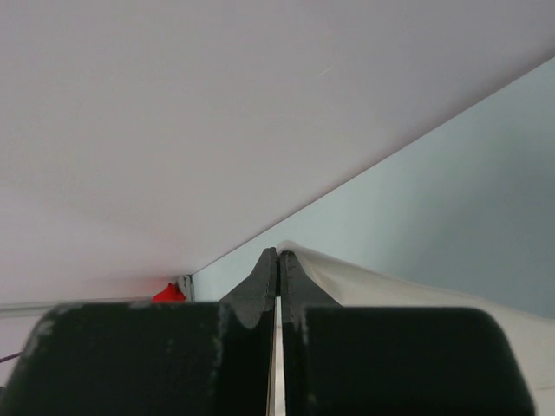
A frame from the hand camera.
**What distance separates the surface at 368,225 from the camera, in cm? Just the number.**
37.5

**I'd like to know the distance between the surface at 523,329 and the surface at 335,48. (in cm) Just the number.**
23.5

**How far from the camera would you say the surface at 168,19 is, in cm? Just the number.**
19.5

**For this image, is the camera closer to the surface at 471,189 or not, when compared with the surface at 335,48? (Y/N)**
N.

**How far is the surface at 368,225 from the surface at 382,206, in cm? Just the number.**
2.7

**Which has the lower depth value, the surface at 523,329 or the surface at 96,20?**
surface at 96,20

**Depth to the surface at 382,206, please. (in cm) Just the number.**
36.5

